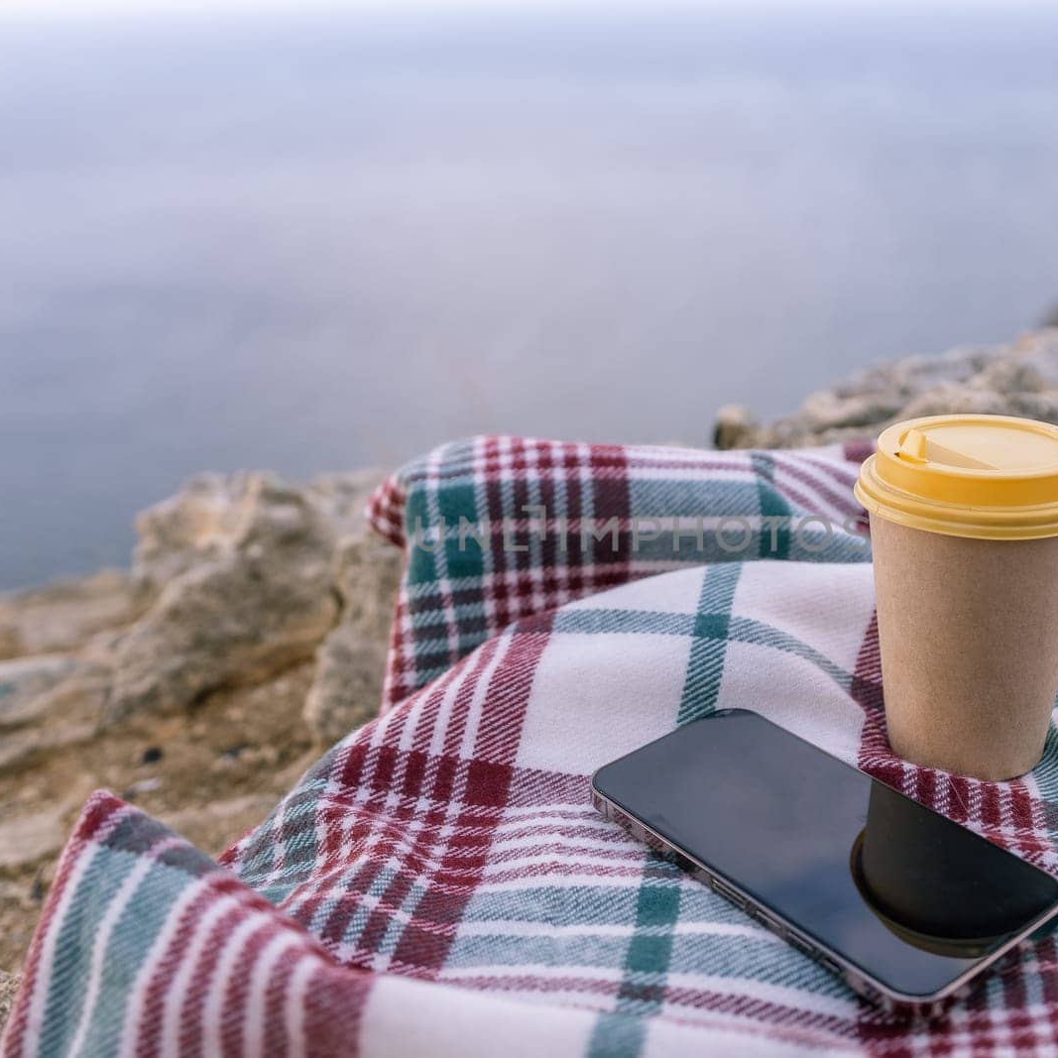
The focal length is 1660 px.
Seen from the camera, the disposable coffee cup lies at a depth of 52 centimeters.
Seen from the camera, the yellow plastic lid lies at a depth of 50 centimeters.
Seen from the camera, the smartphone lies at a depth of 50 centimeters.
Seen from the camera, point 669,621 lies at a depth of 61 centimeters.
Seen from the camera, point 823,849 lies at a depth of 50 centimeters.
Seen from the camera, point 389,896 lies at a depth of 51 centimeters.
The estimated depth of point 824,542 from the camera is 68 centimeters.
